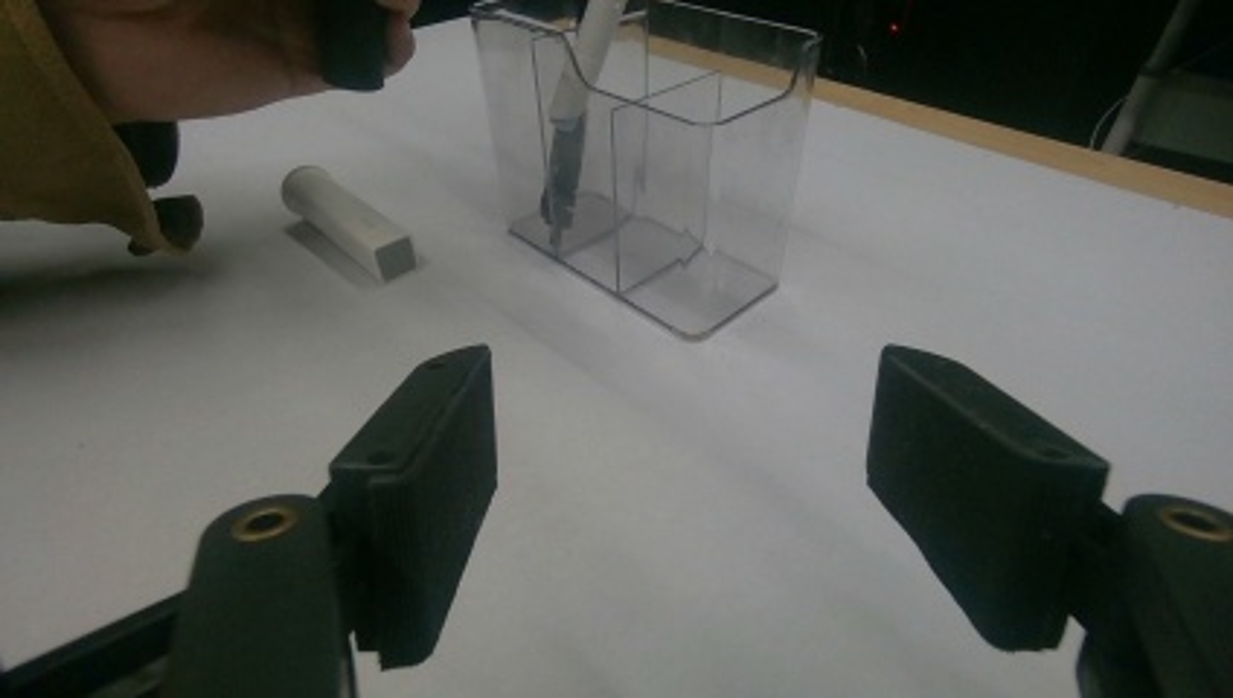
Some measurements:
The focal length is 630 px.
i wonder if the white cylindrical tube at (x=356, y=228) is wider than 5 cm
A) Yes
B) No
B)

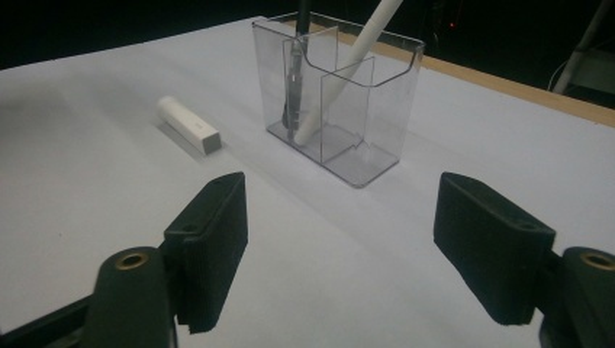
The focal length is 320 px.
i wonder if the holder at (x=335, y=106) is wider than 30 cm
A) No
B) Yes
A)

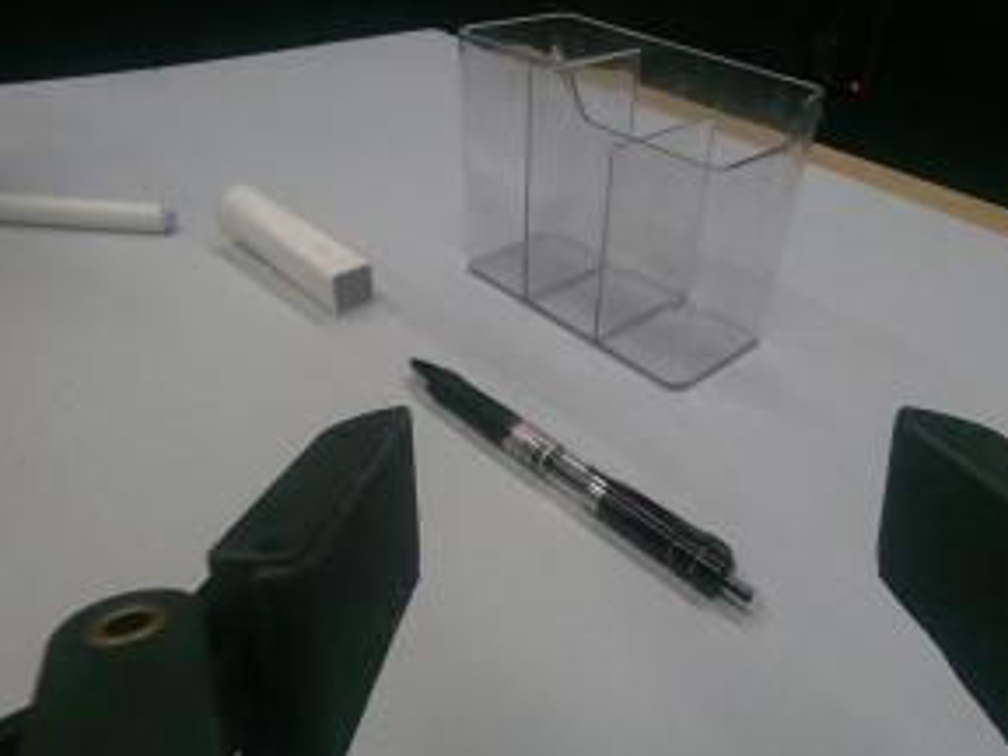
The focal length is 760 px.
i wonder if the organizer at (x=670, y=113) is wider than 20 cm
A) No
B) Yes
A)

